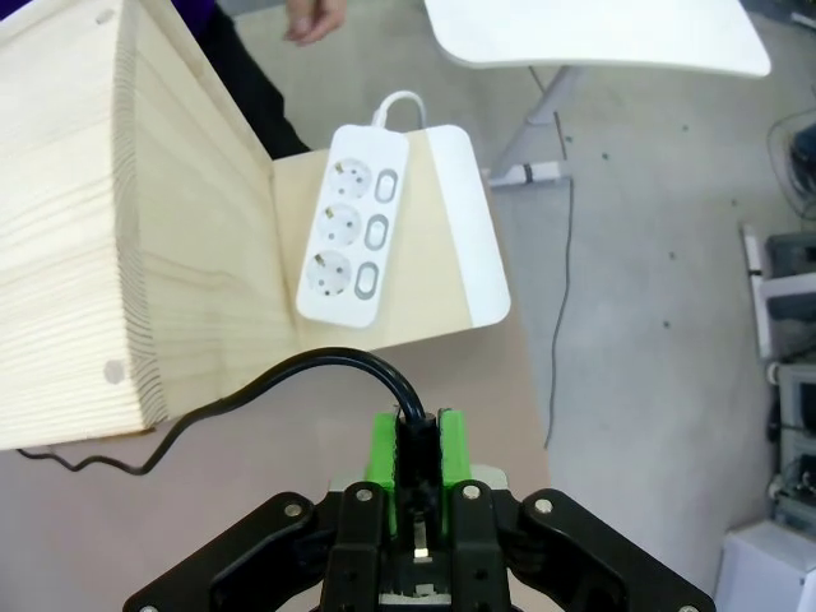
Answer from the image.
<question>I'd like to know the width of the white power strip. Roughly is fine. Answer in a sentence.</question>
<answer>It measures about 7 centimetres.</answer>
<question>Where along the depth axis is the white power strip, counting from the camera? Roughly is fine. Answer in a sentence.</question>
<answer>The camera is 39 centimetres from the white power strip.</answer>
